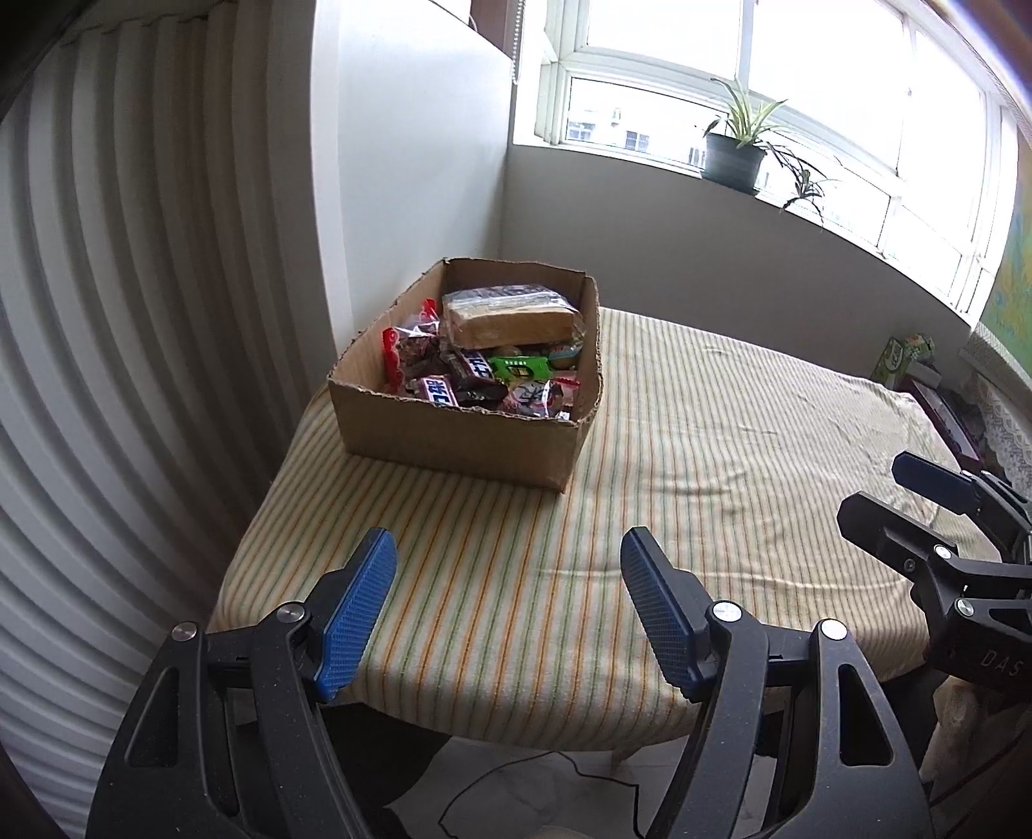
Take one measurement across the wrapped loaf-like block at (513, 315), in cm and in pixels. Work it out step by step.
Physical span: about 12.0 cm
Edge pixels: (442, 321), (577, 310)
Span in the image = sqrt((577 - 442)^2 + (321 - 310)^2) = 135 px
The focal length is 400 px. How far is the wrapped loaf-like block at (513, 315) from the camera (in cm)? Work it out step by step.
Depth = focal length * physical span / span in the image = 400 * 12.0 / 135 = 35.6 cm
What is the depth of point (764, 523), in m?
0.24
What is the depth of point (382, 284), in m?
0.36
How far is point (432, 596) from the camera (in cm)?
19.4
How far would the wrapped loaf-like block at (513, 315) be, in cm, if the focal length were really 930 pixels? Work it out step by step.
Depth = focal length * physical span / span in the image = 930 * 12.0 / 135 = 82.7 cm
